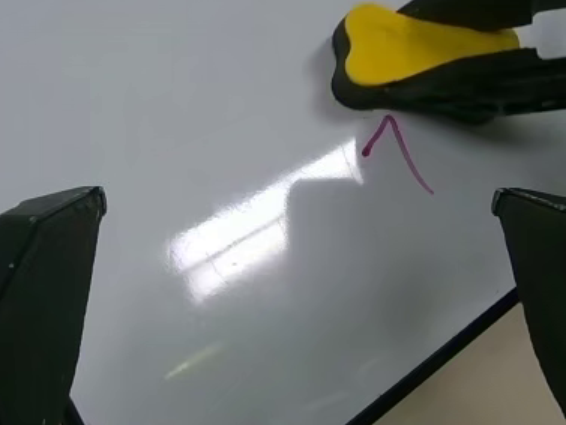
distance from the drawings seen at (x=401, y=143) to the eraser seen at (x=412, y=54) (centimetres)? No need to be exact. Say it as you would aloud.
Three centimetres
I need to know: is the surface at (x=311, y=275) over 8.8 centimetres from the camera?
Yes
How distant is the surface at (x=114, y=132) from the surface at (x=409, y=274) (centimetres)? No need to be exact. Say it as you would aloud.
Eleven centimetres
